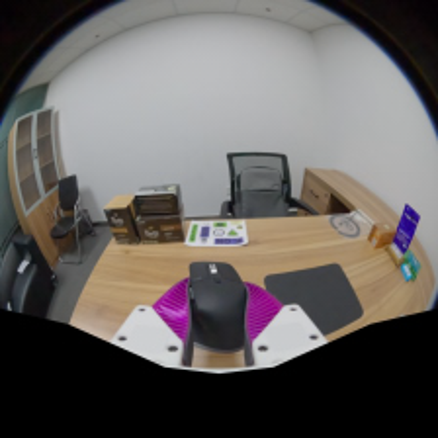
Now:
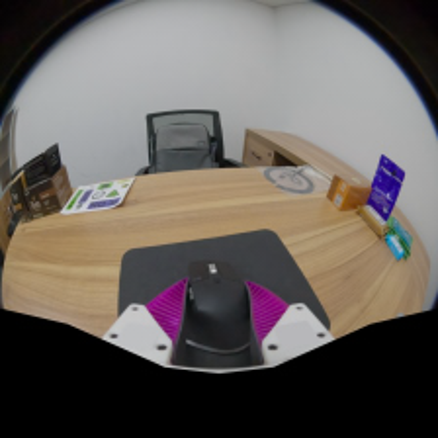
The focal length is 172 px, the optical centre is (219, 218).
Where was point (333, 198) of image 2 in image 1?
[371, 240]
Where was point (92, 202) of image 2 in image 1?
[217, 238]
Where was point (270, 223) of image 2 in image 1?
[336, 259]
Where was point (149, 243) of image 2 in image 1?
[277, 271]
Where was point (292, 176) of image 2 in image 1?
[347, 223]
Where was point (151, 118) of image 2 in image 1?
[231, 157]
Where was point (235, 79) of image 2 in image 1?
[292, 117]
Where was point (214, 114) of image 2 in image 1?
[282, 157]
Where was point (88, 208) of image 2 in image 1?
[215, 243]
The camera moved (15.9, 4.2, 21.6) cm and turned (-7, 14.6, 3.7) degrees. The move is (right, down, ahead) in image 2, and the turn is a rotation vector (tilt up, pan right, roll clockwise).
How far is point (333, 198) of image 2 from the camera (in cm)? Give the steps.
Match in image 1: (371, 240)
Lens distortion: too large to triangulate
Depth ≈ 39.3 cm
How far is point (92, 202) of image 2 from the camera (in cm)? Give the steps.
Match in image 1: (217, 238)
Lens distortion: too large to triangulate
Depth ≈ 32.7 cm
